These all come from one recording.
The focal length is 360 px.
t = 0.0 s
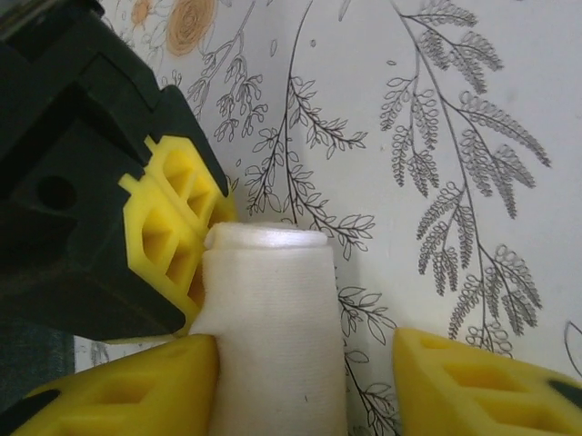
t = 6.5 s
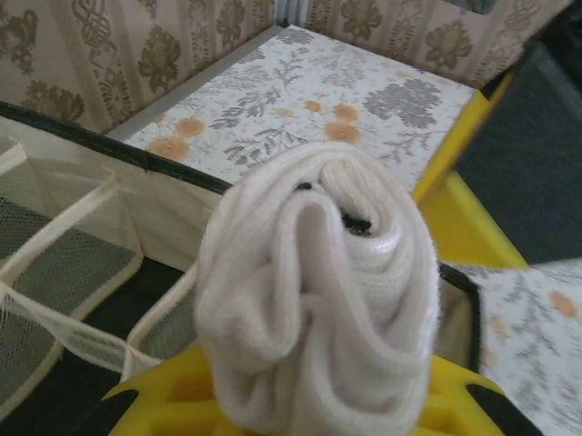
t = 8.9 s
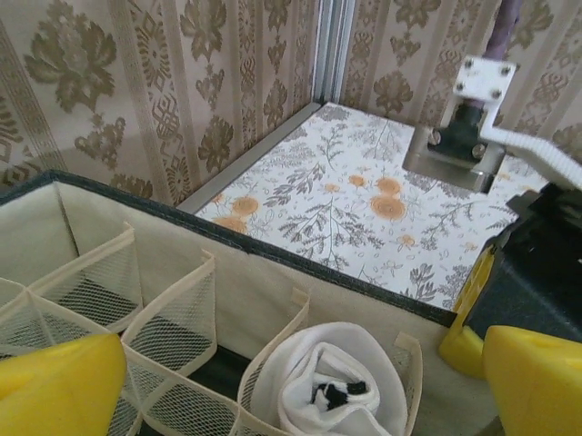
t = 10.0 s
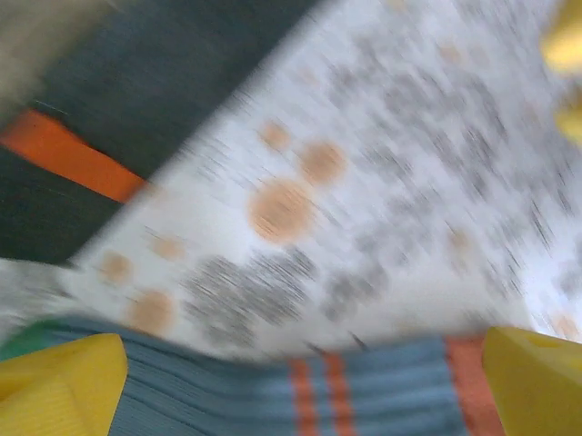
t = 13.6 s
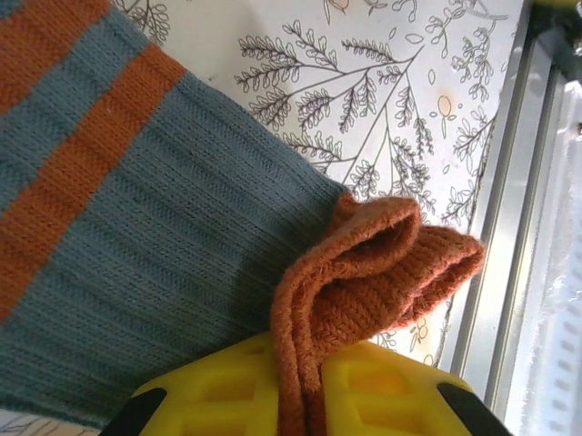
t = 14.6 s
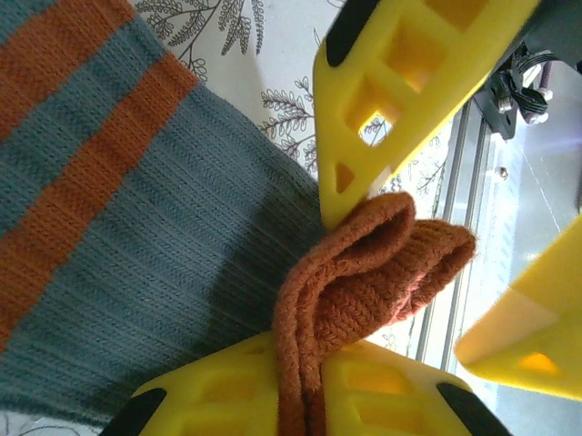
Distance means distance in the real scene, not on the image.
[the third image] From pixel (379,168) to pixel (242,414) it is 367 millimetres.
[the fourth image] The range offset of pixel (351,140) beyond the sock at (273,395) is 42 millimetres.
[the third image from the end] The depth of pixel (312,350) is 212 millimetres.
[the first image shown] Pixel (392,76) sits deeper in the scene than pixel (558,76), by 25 millimetres.
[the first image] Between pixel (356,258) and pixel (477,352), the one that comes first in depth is pixel (477,352).
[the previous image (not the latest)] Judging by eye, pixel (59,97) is 72 millimetres from the camera.
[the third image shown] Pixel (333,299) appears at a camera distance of 185 millimetres.
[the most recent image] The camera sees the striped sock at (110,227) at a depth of 75 millimetres.
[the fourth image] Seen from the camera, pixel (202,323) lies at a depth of 222 millimetres.
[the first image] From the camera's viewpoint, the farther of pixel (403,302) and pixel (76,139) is pixel (403,302).
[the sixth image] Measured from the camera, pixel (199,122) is 89 millimetres away.
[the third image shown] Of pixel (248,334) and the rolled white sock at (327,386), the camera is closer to the rolled white sock at (327,386).
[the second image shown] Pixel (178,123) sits 360 millimetres from the camera.
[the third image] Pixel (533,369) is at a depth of 74 millimetres.
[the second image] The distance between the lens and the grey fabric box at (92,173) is 188 millimetres.
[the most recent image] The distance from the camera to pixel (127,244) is 77 millimetres.
